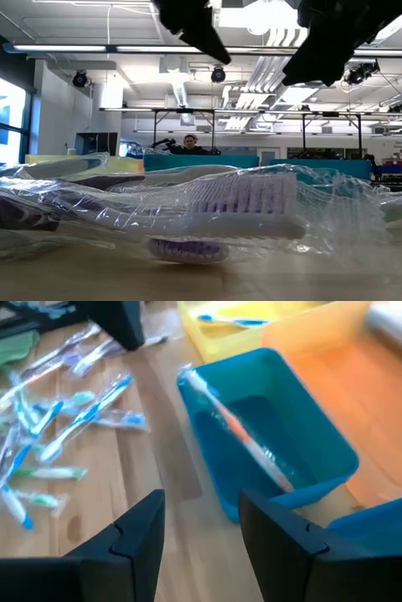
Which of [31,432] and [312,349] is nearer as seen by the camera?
[31,432]

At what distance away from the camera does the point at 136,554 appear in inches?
2.33

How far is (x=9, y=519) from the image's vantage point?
305 millimetres

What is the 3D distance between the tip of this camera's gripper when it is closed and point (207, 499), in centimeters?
19.5

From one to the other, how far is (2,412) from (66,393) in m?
0.100

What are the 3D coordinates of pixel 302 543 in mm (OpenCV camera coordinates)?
(23, 21, 65)

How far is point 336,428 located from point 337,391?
0.138 m

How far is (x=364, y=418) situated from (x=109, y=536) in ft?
1.179

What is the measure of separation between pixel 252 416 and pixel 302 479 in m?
0.103

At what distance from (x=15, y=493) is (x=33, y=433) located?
0.274 ft

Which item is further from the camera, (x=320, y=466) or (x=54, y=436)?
(x=54, y=436)

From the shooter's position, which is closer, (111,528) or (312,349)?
(111,528)

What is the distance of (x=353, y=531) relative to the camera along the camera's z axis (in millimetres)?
239

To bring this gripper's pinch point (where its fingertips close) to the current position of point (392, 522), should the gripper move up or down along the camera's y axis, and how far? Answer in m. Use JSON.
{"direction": "down", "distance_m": 0.045}

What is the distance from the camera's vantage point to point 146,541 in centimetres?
7.0

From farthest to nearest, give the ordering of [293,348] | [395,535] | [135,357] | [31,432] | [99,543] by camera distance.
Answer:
[135,357], [293,348], [31,432], [395,535], [99,543]

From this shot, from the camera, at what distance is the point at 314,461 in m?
0.300

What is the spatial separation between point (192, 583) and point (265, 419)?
212 mm

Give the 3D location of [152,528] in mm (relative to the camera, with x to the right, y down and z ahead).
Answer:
(-14, 21, 75)

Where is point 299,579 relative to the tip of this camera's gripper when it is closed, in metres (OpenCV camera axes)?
(0.021, 0.012, -0.045)

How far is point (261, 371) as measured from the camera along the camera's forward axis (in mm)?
352

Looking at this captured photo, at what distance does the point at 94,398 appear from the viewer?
392 mm

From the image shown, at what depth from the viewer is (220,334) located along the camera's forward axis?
459mm

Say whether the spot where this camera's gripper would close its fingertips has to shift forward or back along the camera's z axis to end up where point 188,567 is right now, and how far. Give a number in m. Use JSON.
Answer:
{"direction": "forward", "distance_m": 0.155}

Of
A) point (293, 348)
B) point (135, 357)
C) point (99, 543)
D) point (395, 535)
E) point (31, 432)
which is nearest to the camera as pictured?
point (99, 543)

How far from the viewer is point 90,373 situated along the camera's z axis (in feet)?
1.439

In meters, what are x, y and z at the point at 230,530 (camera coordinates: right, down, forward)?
(0.029, 0.081, 0.282)
